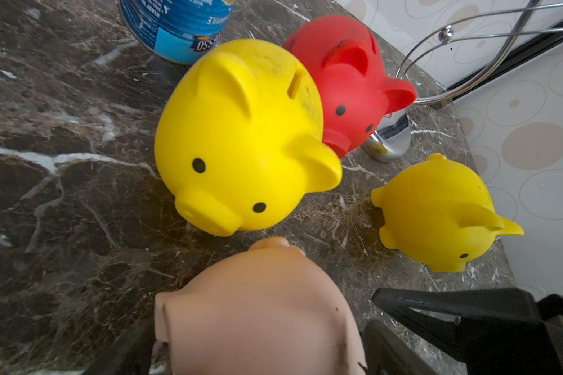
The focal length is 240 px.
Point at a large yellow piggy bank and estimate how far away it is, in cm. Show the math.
Pixel: (241, 153)
Opposite edges: (202, 56), (280, 220)
Size in pixels = √((280 − 202)² + (220 − 56)²) = 182 px
Actual size ≈ 8.5 cm
Distance = focal length × actual size / size in pixels = 240 × 8.5 / 182 = 11.2 cm
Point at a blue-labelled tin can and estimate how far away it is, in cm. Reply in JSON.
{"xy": [176, 15], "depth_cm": 17.6}
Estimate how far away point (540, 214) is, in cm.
54.9
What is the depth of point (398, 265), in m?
0.308
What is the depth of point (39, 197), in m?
0.139
